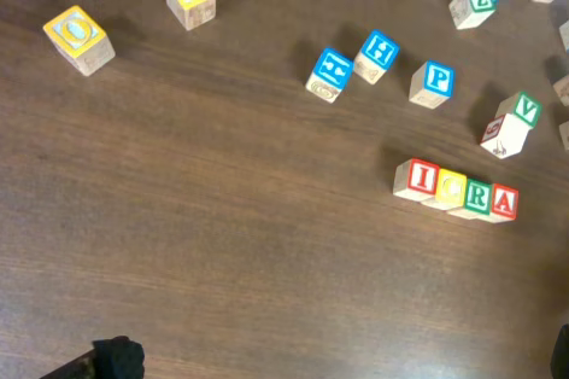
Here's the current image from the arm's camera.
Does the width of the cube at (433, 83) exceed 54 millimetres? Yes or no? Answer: No
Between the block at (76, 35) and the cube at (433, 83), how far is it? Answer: 299 millimetres
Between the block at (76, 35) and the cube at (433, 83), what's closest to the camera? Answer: The block
